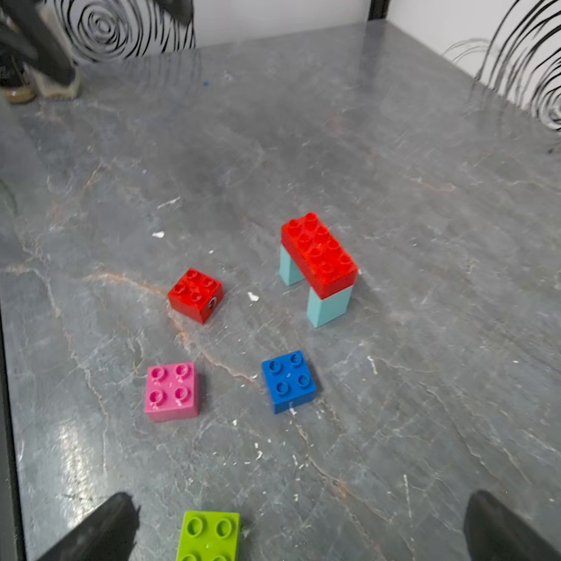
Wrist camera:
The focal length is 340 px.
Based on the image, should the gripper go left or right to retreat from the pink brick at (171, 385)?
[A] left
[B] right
[B]
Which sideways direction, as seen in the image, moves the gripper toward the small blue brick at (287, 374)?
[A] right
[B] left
[B]
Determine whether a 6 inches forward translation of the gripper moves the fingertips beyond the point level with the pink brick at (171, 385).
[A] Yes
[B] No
[A]
